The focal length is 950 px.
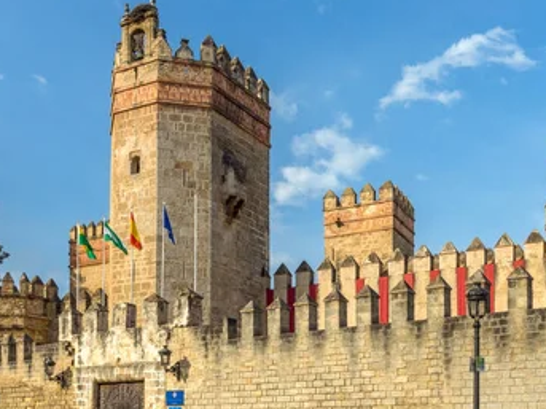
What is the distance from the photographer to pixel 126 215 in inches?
987

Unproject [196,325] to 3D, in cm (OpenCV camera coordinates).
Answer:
(-159, 252, 1971)

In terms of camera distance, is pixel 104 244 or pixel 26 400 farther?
pixel 104 244

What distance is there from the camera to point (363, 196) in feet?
108

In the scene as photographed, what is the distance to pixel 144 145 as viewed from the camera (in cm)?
2501

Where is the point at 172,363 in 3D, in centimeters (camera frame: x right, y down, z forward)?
(-210, 333, 1974)

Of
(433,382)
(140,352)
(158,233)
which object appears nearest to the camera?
(433,382)

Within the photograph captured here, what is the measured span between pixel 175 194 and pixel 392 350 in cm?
967

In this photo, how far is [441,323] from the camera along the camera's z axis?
16246 mm

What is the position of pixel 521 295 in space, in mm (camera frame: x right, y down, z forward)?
(4051, 1482, 15513)

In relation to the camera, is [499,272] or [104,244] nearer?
[499,272]

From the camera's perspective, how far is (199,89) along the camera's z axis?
25.4 m

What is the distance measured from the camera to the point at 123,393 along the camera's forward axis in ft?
67.3

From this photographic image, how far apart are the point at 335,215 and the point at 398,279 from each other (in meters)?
9.25

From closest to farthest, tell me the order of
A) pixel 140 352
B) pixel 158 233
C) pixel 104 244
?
pixel 140 352 → pixel 158 233 → pixel 104 244

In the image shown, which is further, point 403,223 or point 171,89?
point 403,223

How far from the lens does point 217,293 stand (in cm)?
2489

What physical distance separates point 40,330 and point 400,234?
1293 centimetres

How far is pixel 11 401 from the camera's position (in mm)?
22747

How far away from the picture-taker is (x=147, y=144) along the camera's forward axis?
24.9 meters

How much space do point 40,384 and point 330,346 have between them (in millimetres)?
8177

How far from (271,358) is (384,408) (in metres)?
2.69

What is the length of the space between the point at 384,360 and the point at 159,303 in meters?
5.64
